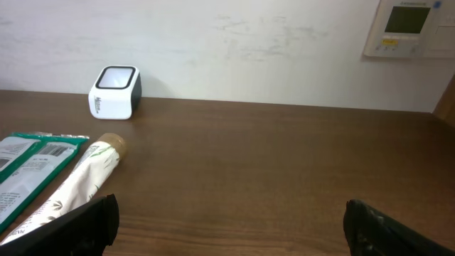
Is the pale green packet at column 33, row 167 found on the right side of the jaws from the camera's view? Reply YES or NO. NO
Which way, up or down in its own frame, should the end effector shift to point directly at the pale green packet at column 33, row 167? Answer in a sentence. To aim directly at the pale green packet at column 33, row 167, the end effector must shift, in its own frame, down.
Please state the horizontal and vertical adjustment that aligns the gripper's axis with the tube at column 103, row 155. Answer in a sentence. The in-plane displacement from the gripper axis to the tube at column 103, row 155 amounts to 17.7 cm to the left and 10.2 cm down.
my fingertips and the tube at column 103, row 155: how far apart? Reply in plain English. Distance from the fingertips to the tube at column 103, row 155: 29.3 cm.
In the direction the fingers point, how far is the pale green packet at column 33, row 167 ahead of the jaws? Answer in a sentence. To be level with the pale green packet at column 33, row 167, the gripper must still advance 20.9 cm.
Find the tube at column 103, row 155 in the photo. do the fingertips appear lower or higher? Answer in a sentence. The fingertips are lower in the photo.
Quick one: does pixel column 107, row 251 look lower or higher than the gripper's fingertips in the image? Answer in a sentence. In the image, pixel column 107, row 251 appears lower than the gripper's fingertips.
